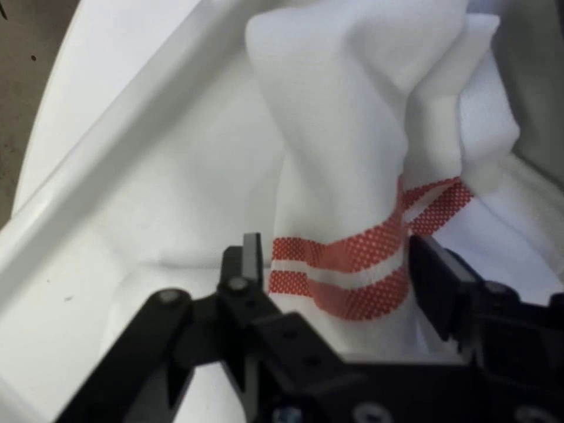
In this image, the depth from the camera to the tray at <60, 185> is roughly 184mm.
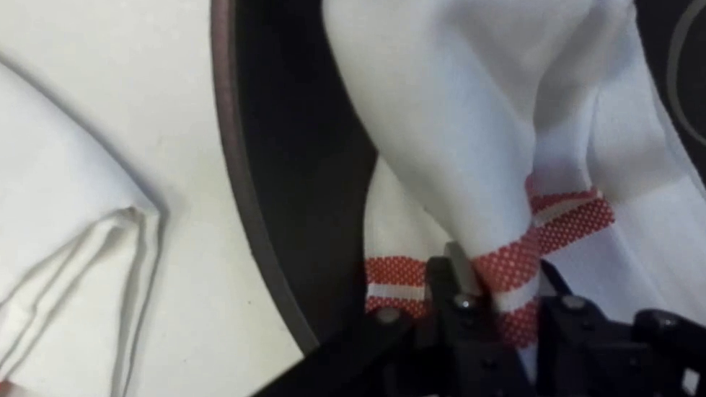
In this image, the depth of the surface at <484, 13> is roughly 117mm.
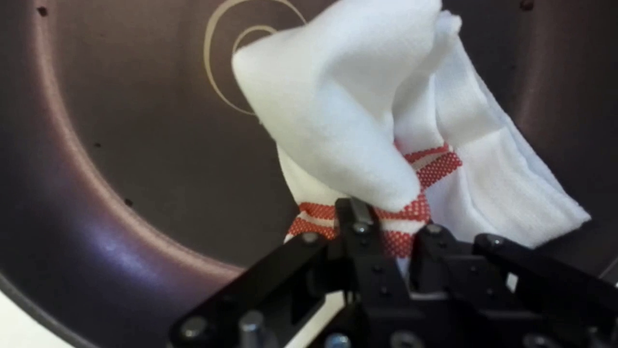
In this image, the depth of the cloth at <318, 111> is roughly 116mm.
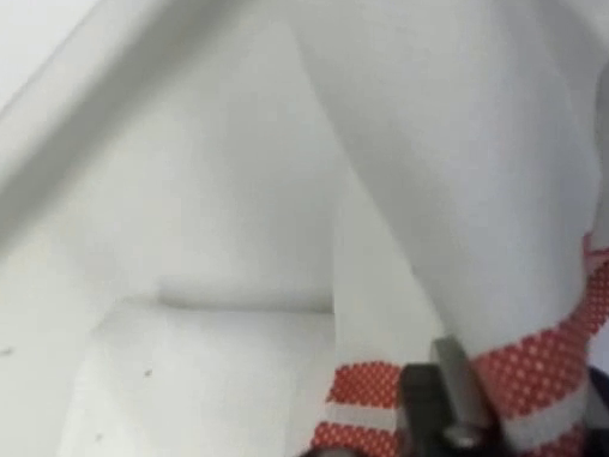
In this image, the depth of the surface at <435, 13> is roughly 129mm.
